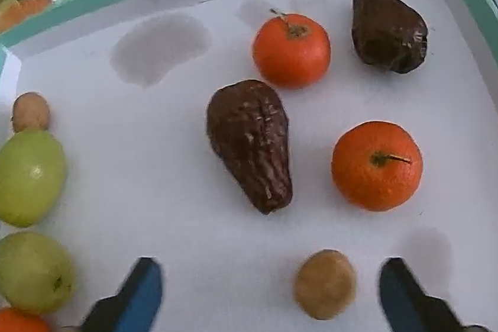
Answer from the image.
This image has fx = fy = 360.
The side of the image the small brown fruit seen at (325, 283) must move toward to reach the white tray seen at (164, 189) is the left.
To place the white tray seen at (164, 189) at the long dark avocado seen at (252, 144), the robot would have to move it horizontally to the right in the image.
the on-screen vertical direction for getting the long dark avocado seen at (252, 144) to the small brown fruit seen at (325, 283) is down
In this shot, the vertical image direction of the white tray seen at (164, 189) with respect to the small brown fruit seen at (325, 283) is up.
